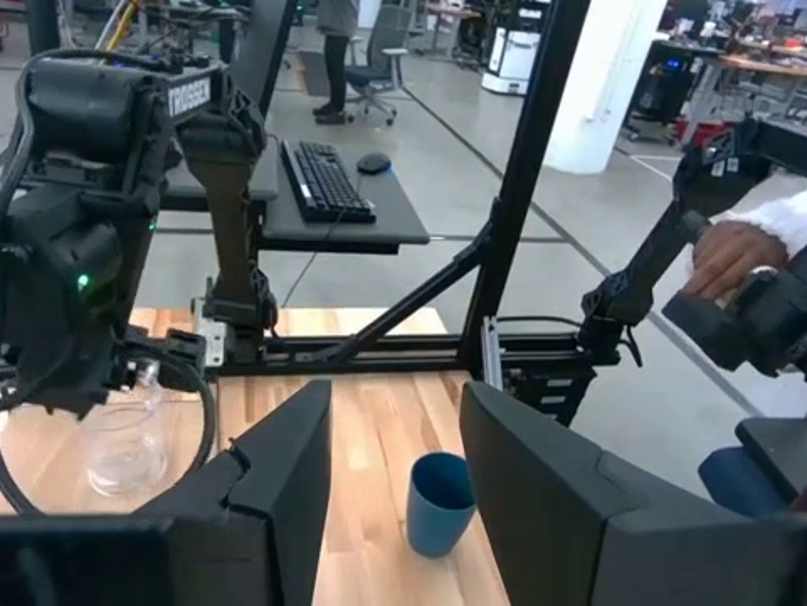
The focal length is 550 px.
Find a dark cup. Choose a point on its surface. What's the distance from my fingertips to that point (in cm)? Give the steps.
Where the fingertips would meet: pixel (400, 404), depth ≈ 11.0 cm
Dark cup: pixel (439, 485), depth ≈ 61.8 cm
Ahead = object depth - fingertip depth = 61.8 - 11.0 = 50.8 cm
Right of the fingertips ≈ 9.2 cm
Down from the fingertips ≈ 18.2 cm
Total distance = sqrt(ahead^2 + right^2 + down^2) = sqrt(50.8^2 + 9.2^2 + 18.2^2) = 54.7 cm
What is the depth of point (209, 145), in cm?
55.6
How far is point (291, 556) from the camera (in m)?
0.07
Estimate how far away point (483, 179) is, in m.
4.01
